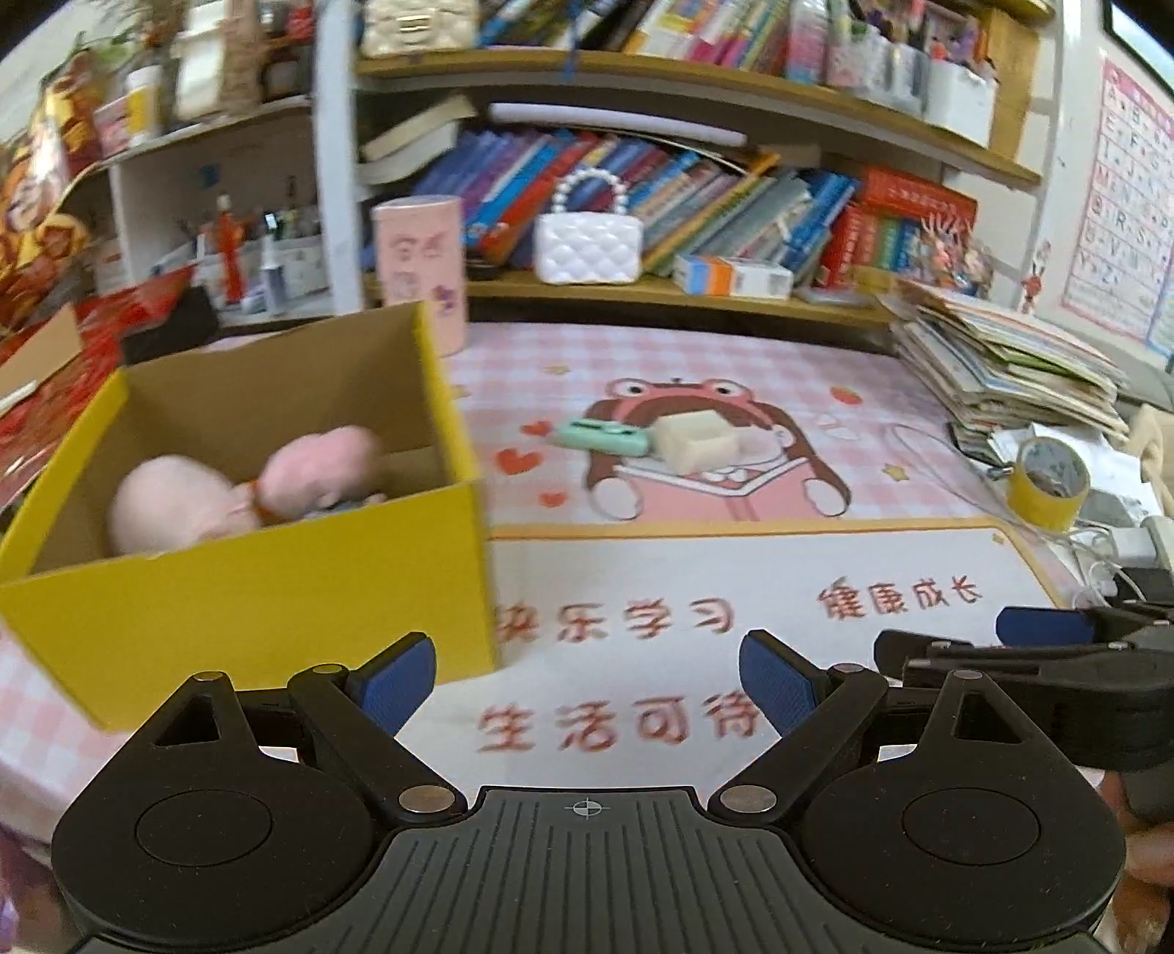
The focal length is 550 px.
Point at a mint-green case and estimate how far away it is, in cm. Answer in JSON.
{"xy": [602, 438], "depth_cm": 40.8}
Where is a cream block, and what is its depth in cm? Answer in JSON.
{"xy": [695, 442], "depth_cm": 38.4}
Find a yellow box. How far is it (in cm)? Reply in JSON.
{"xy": [243, 587], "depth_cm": 17.1}
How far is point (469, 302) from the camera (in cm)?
67.8
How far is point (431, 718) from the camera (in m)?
0.238
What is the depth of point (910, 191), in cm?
59.9
